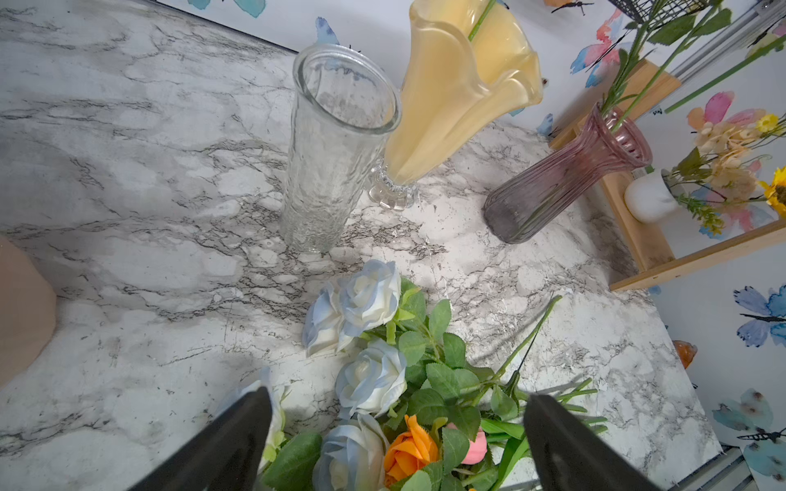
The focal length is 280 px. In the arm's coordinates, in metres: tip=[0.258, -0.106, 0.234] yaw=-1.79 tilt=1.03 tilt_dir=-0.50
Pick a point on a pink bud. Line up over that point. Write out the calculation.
Pink bud: pixel (479, 447)
Going straight down, the gripper lands at: (303, 409)
Gap right in the image ~ 0.144 m
Gap up in the image ~ -0.028 m
Image right, in the arm's axes = (cos(yaw), sin(yaw)) = (cos(-1.79), sin(-1.79)) = (-0.217, -0.976)
Image up, in the arm's axes = (-sin(yaw), cos(yaw)) = (0.976, -0.217)
Move = gap right * image right + gap up * image up = 0.144 * (-0.217, -0.976) + (-0.028) * (0.976, -0.217) = (-0.059, -0.134) m
Target = tip + move = (0.258, -0.106) + (-0.059, -0.134) = (0.199, -0.240) m
Length of the move = sqrt((-0.059)**2 + (-0.134)**2) = 0.146 m
Lined up to begin with (within 0.02 m)? 0.146 >= 0.02, so no
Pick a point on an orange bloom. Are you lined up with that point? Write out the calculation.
Orange bloom: pixel (413, 451)
Going straight down, the gripper lands at: (303, 409)
Gap right in the image ~ 0.072 m
Gap up in the image ~ -0.027 m
Image right, in the arm's axes = (cos(yaw), sin(yaw)) = (cos(-1.79), sin(-1.79)) = (-0.217, -0.976)
Image up, in the arm's axes = (-sin(yaw), cos(yaw)) = (0.976, -0.217)
Move = gap right * image right + gap up * image up = 0.072 * (-0.217, -0.976) + (-0.027) * (0.976, -0.217) = (-0.042, -0.064) m
Target = tip + move = (0.258, -0.106) + (-0.042, -0.064) = (0.216, -0.170) m
Length of the move = sqrt((-0.042)**2 + (-0.064)**2) = 0.077 m
Lined up (within 0.02 m)? 0.077 >= 0.02, so no
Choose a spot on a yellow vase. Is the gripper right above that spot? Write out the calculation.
Yellow vase: pixel (468, 80)
Going straight down, the gripper lands at: (303, 409)
Gap right in the image ~ 0.062 m
Gap up in the image ~ 0.214 m
Image right, in the arm's axes = (cos(yaw), sin(yaw)) = (cos(-1.79), sin(-1.79)) = (-0.217, -0.976)
Image up, in the arm's axes = (-sin(yaw), cos(yaw)) = (0.976, -0.217)
Move = gap right * image right + gap up * image up = 0.062 * (-0.217, -0.976) + 0.214 * (0.976, -0.217) = (0.195, -0.107) m
Target = tip + move = (0.258, -0.106) + (0.195, -0.107) = (0.453, -0.213) m
Length of the move = sqrt(0.195**2 + (-0.107)**2) = 0.222 m
Lined up (within 0.02 m)? 0.222 >= 0.02, so no
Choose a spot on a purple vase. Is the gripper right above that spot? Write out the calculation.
Purple vase: pixel (522, 205)
Going straight down, the gripper lands at: (303, 409)
Gap right in the image ~ 0.269 m
Gap up in the image ~ 0.252 m
Image right, in the arm's axes = (cos(yaw), sin(yaw)) = (cos(-1.79), sin(-1.79)) = (-0.217, -0.976)
Image up, in the arm's axes = (-sin(yaw), cos(yaw)) = (0.976, -0.217)
Move = gap right * image right + gap up * image up = 0.269 * (-0.217, -0.976) + 0.252 * (0.976, -0.217) = (0.188, -0.317) m
Target = tip + move = (0.258, -0.106) + (0.188, -0.317) = (0.446, -0.423) m
Length of the move = sqrt(0.188**2 + (-0.317)**2) = 0.369 m
Lined up (within 0.02 m)? 0.369 >= 0.02, so no
